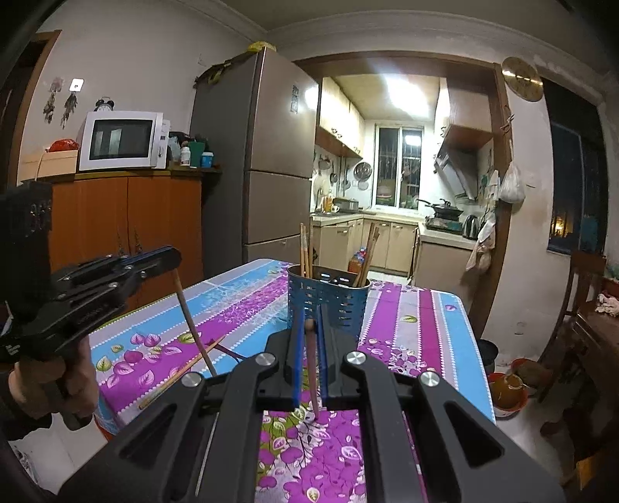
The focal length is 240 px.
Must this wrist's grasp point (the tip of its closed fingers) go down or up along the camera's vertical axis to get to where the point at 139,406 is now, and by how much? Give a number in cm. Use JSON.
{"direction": "down", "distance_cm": 17.7}

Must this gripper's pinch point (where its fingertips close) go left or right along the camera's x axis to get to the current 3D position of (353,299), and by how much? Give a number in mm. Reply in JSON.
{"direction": "right", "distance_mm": 67}

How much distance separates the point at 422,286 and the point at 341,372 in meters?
1.816

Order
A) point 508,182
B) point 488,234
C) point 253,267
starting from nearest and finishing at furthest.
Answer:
1. point 253,267
2. point 508,182
3. point 488,234

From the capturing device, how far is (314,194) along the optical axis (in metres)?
2.912

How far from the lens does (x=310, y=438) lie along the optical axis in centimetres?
23.1

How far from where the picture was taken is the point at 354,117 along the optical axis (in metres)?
2.811

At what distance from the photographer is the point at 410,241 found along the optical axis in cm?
297.0

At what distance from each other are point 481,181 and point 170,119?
8.155ft

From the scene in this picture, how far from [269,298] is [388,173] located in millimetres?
3455

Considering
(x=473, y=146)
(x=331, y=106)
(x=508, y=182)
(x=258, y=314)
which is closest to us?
(x=258, y=314)

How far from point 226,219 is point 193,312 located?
0.717m

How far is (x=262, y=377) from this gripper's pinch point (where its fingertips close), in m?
0.063

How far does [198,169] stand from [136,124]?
1.264 ft

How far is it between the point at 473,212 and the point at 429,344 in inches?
78.22

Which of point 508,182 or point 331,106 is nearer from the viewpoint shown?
point 508,182

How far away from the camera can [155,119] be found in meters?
0.687

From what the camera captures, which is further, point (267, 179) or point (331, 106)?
point (331, 106)

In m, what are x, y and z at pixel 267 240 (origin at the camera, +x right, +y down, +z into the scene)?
(-0.218, -0.081, 1.201)

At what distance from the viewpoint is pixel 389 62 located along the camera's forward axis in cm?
122.2

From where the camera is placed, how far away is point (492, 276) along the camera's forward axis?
1218mm

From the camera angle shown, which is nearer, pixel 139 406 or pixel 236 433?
pixel 236 433

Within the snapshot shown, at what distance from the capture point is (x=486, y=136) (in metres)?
1.291

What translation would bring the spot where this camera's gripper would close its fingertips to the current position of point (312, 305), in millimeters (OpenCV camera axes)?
(1, 48, 271)

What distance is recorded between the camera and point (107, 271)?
0.148 metres

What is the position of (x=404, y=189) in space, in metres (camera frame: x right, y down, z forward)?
(1.470, -1.052, 3.436)

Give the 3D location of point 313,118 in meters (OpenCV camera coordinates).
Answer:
(0.021, -0.881, 1.340)
